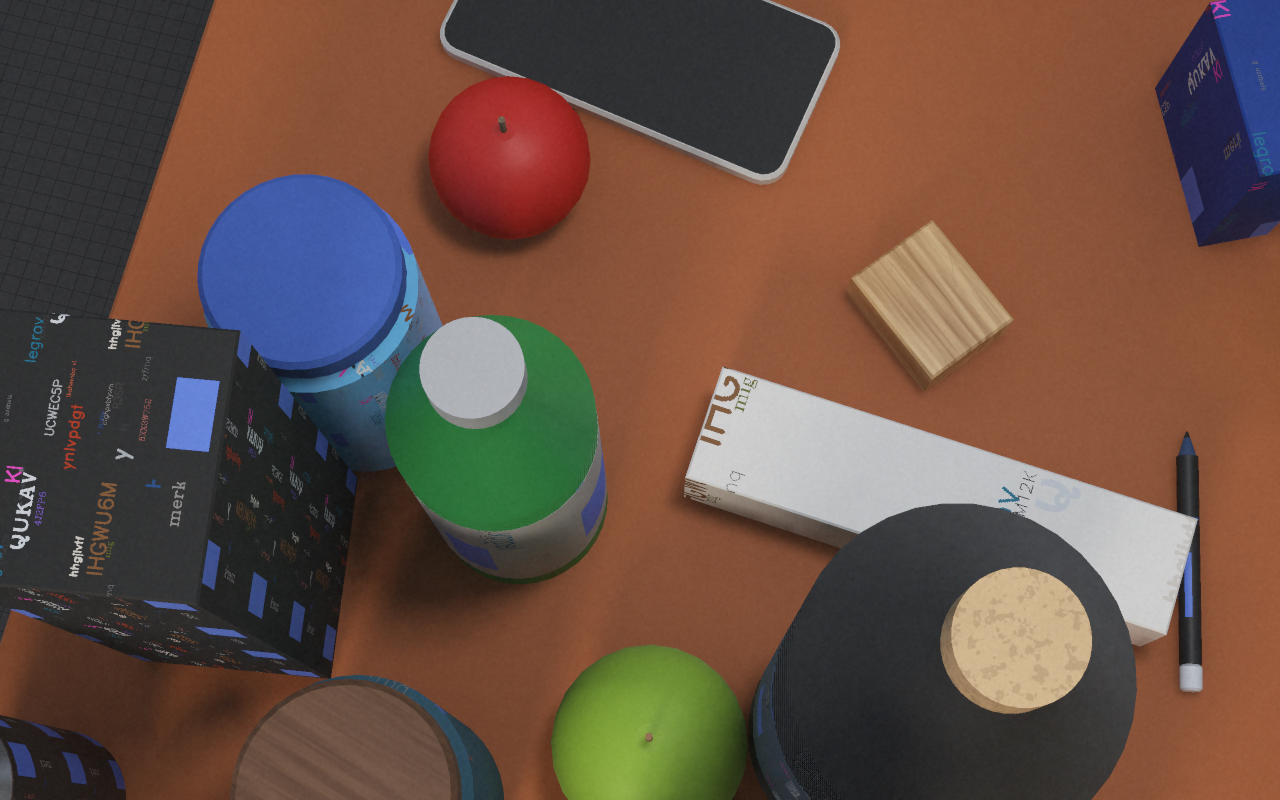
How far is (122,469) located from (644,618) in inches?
10.01

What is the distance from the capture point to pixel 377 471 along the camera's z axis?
0.72 metres

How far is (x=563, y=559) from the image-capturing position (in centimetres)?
68.8

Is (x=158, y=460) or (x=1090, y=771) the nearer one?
(x=1090, y=771)

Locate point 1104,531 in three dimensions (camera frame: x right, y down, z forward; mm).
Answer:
(169, 48, 677)

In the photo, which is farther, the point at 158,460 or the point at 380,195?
the point at 380,195

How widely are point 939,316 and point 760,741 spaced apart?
188 mm

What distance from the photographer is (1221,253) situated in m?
0.74

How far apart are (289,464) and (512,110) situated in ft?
0.58

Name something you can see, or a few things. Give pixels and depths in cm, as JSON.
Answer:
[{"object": "box", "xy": [1227, 119], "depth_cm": 68.8}]

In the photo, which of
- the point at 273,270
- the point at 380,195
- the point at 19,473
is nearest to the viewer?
the point at 19,473

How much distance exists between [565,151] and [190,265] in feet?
0.53

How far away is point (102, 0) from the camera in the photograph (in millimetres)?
1542

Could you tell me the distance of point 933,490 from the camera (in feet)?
2.23

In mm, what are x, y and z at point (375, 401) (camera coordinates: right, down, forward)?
(-89, 1, 629)

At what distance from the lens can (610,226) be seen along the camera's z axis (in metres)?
0.75

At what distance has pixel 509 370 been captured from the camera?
53.0cm

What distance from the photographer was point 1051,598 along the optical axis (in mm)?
399
